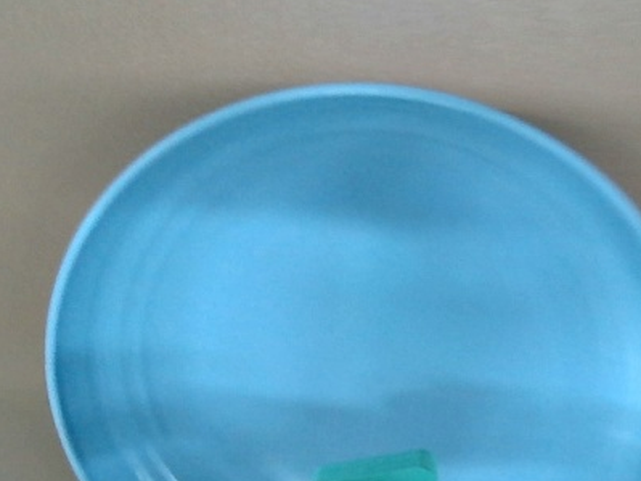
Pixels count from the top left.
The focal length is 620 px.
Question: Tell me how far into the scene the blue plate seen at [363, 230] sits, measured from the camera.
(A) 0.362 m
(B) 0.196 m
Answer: (B) 0.196 m

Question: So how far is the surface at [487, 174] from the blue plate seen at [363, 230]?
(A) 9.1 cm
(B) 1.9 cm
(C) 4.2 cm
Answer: (C) 4.2 cm

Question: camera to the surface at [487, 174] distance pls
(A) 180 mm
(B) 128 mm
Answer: (A) 180 mm

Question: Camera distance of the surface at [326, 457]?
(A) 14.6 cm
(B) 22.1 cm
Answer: (B) 22.1 cm

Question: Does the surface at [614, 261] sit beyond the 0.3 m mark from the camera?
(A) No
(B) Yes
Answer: (A) No

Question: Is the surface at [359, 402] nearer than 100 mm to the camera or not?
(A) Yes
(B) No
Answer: (B) No

